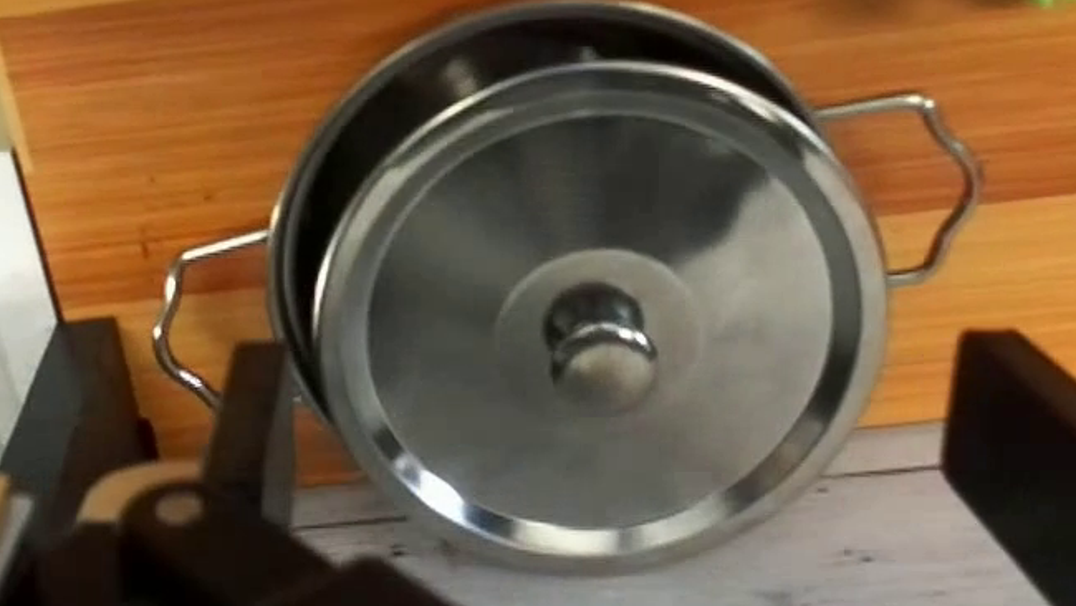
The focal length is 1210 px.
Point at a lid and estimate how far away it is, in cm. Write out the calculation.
Location: (600, 322)
Edges: (321, 313), (883, 313)
Size in pixels = 883 - 321 = 562 px
Physical size ~ 9.3 cm
Depth = focal length * physical size / size in pixels = 1210 * 9.3 / 562 = 20.0 cm
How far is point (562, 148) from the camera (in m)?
0.190
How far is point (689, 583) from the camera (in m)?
0.225
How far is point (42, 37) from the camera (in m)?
0.221
